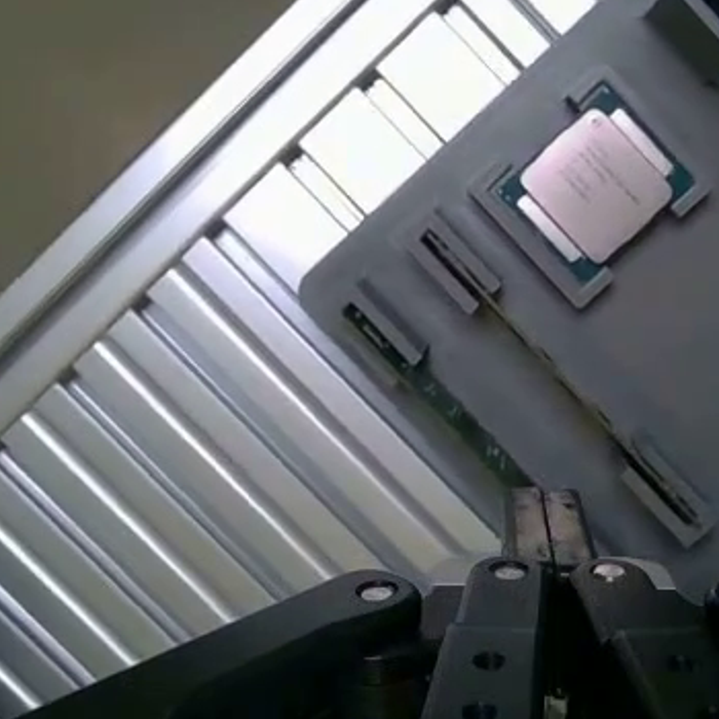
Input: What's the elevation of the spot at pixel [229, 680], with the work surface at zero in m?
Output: approx. 0.220 meters
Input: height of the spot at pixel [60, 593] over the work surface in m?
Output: approx. 0.000 meters
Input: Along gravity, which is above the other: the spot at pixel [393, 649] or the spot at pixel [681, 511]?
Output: the spot at pixel [393, 649]
